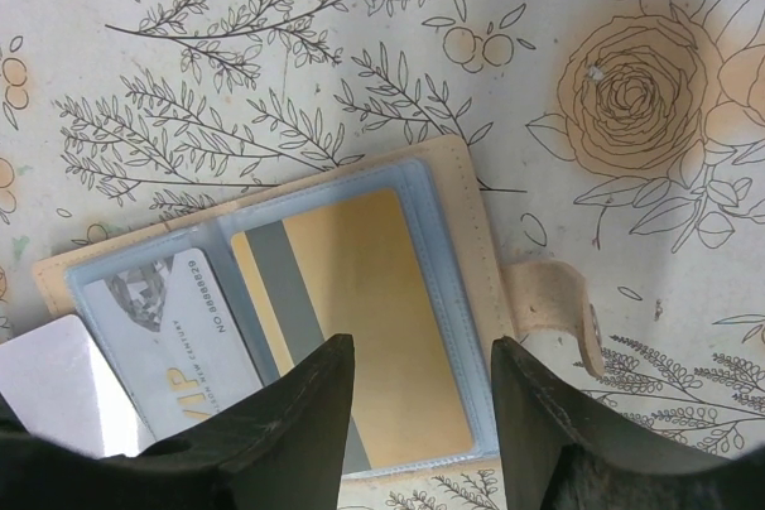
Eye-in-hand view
Q: Forward gap along the tool axis between gripper tips and the white credit card at (172, 342)? In mm, please. A rough figure will do. Tell me briefly.
A: About 18 millimetres along the axis.
Q: hmm, the white credit card at (172, 342)... left of my hand or right? Tell me briefly.
A: Left.
